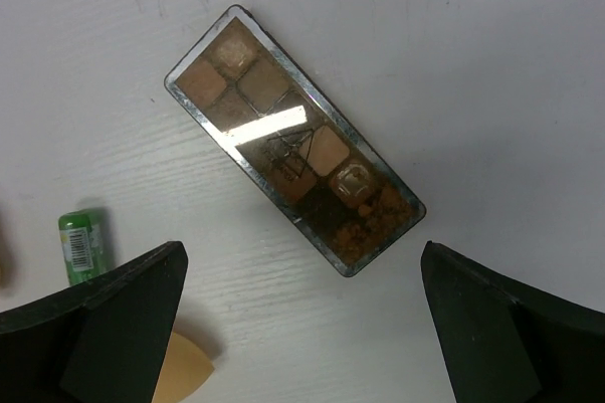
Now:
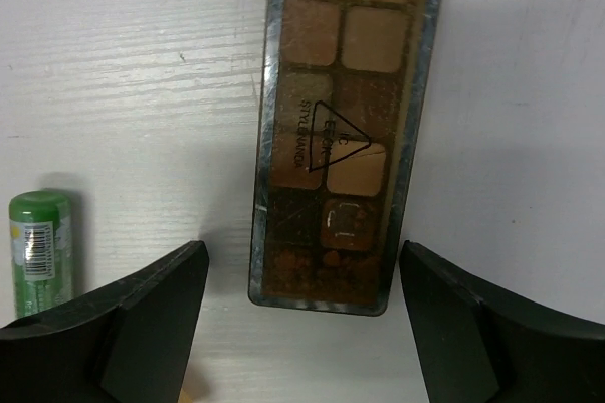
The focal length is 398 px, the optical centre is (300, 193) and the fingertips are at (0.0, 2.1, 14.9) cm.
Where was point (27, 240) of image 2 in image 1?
[71, 242]
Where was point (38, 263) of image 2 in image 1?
[80, 258]
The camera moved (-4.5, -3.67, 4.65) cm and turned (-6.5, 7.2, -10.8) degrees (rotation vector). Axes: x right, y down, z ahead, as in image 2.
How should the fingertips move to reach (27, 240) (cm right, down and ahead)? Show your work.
Same point in image 1: (71, 242)
Lens distortion: small
Without the rotation = (71, 242) rotated by (6.5, -7.2, 10.8) degrees = (-2, 147)
Parallax in y = 147 − 240 = -93 px
Pixels from centre = 147 − 193 = -46 px
Depth = (focal length × move down − pixels from centre × move ahead) ÷ parallax = (398 × (-3.67) − (-46) × 4.65) ÷ (-93) = (-1460.66 − (-213.9)) ÷ (-93) = -1246.76 ÷ (-93) = 13.4 cm
Right of the camera ≈ -9.4 cm
Down from the camera ≈ 1.6 cm
From the fingertips = (right, down, depth) − fingertips = (-9.4, 1.6, 13.4) − (0.0, 2.1, 14.9) = (-9.4, -0.5, -1.5) cm
Between the fingers? no
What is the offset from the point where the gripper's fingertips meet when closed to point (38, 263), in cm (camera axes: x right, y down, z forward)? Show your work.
Same point in image 1: (80, 258)
Lens distortion: small
Without the rotation = (80, 258) rotated by (6.5, -7.2, 10.8) degrees = (7, 166)
Parallax in y = 166 − 263 = -97 px
Pixels from centre = 166 − 193 = -27 px
Depth = (focal length × move down − pixels from centre × move ahead) ÷ parallax = (398 × (-3.67) − (-27) × 4.65) ÷ (-97) = (-1460.66 − (-125.55)) ÷ (-97) = -1335.11 ÷ (-97) = 13.8 cm
Right of the camera ≈ -9.3 cm
Down from the camera ≈ 2.5 cm
From the fingertips = (right, down, depth) − fingertips = (-9.3, 2.5, 13.8) − (0.0, 2.1, 14.9) = (-9.3, 0.4, -1.1) cm
Between the fingers? no
